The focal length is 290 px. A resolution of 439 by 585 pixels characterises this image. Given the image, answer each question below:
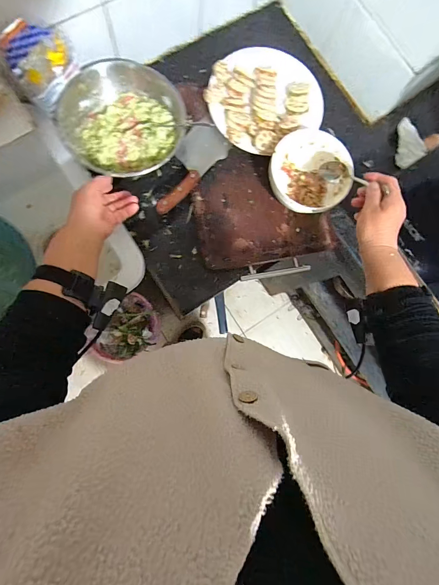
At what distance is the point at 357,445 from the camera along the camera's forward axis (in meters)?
0.220

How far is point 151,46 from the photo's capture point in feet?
2.014

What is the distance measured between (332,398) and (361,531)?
0.426 feet

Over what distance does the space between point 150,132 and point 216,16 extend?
1.092ft

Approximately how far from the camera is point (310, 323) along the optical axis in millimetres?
1297

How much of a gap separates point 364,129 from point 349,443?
2.330 ft

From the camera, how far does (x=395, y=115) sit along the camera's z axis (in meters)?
0.660

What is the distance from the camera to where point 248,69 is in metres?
0.595

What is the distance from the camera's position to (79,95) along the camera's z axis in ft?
1.779

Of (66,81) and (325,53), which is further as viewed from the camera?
(325,53)

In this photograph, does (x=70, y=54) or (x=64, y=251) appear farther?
(x=70, y=54)

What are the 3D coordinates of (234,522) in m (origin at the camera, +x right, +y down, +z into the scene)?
(0.007, 0.112, 0.143)

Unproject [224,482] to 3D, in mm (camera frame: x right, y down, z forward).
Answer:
(3, 104, 161)

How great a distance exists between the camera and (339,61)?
2.167 feet

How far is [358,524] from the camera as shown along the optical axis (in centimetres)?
15.9

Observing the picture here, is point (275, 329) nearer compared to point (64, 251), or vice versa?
point (64, 251)

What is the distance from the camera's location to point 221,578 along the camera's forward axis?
125 millimetres

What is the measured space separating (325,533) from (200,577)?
65mm

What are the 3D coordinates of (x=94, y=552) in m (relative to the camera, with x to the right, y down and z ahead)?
(-0.057, 0.119, 0.135)

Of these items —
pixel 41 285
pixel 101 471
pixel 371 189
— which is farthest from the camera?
pixel 371 189

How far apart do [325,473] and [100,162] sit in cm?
59.7

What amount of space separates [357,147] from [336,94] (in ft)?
0.419

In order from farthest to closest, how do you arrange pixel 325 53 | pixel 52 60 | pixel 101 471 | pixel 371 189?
1. pixel 325 53
2. pixel 52 60
3. pixel 371 189
4. pixel 101 471
